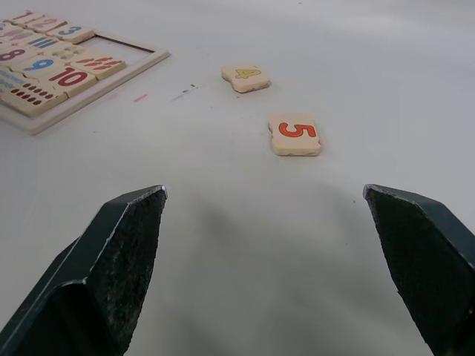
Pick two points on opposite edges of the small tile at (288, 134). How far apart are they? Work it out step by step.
Physical size ≈ 2.7 cm
Edge pixels: (272, 134), (318, 134)
Apparent size = 318 - 272 = 46 px
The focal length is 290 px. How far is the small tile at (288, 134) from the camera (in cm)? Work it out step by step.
Depth = focal length · physical size / apparent size = 290 · 2.7 / 46 = 17.0 cm
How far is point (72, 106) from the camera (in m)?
0.19
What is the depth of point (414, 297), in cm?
7.3
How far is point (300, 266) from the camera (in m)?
0.12
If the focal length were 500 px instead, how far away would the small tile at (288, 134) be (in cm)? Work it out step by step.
Depth = focal length · physical size / apparent size = 500 · 2.7 / 46 = 29.3 cm
